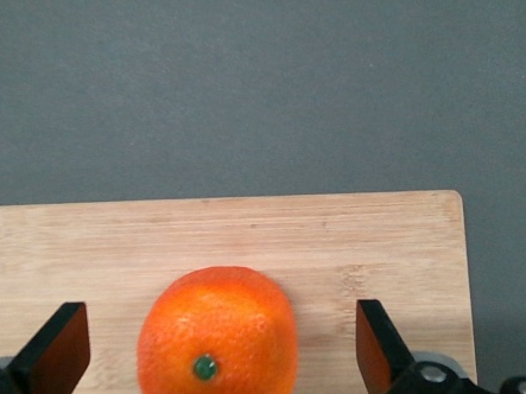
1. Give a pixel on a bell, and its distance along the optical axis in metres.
No bell in view, so I can't say.
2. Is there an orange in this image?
yes
